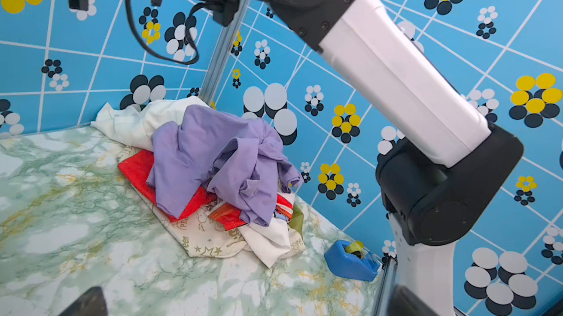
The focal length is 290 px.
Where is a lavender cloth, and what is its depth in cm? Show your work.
Location: (220, 152)
Edge pixels: (154, 157), (299, 173)
Apparent size = sqrt((299 - 154)^2 + (173 - 157)^2) = 146 px
True size: about 31.4 cm
Distance = focal length * true size / apparent size = 290 * 31.4 / 146 = 62.4 cm
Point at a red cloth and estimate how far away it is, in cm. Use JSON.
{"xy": [137, 165], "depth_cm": 62.4}
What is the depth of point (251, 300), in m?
0.496
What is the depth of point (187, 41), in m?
0.815
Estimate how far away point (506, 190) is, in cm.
62.6
